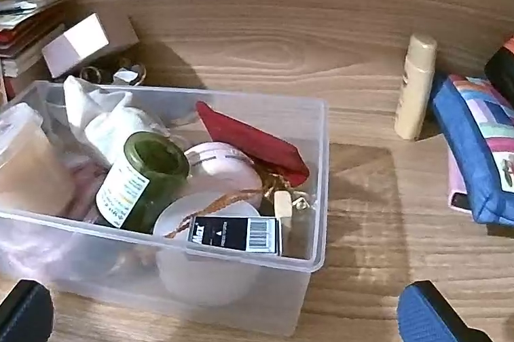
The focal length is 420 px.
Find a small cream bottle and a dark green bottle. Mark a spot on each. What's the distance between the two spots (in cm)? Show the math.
Small cream bottle: at (419, 60), depth: about 33.2 cm
Dark green bottle: at (148, 176), depth: about 22.3 cm
Offset in the image plane: about 23.6 cm
Depth offset = 33.2 - 22.3 = 10.9 cm
Distance = sqrt(offset in the image plane^2 + depth offset^2) = sqrt(23.6^2 + 10.9^2) = 26.0 cm
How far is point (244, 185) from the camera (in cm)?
26.2
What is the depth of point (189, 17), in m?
0.402
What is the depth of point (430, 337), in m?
0.087
